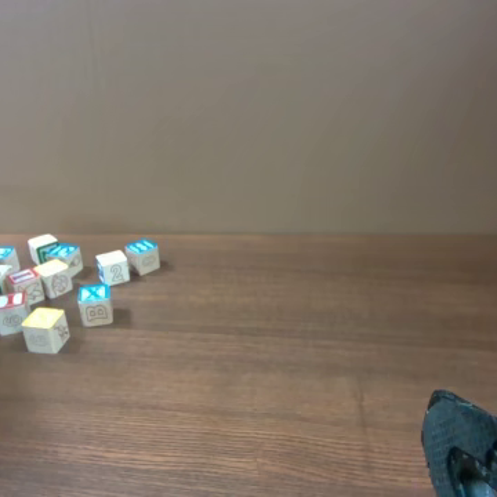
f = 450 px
[request] If this photo were cropped to just its right half, would most of the yellow block at (44, 316) survive the crop?
[reply] no
[request] Reading the camera's view from left to right, is the gripper reached after the red-lettered cube at (11, 309)?
[reply] yes
[request] If the camera were rotated 180 degrees about its viewing axis, would the yellow block at (44, 316) appear to the left of the gripper?
[reply] no
[request] Which side of the red-lettered cube at (11, 309) would you tap to send it away from the middle of the picture, left or right?
[reply] right
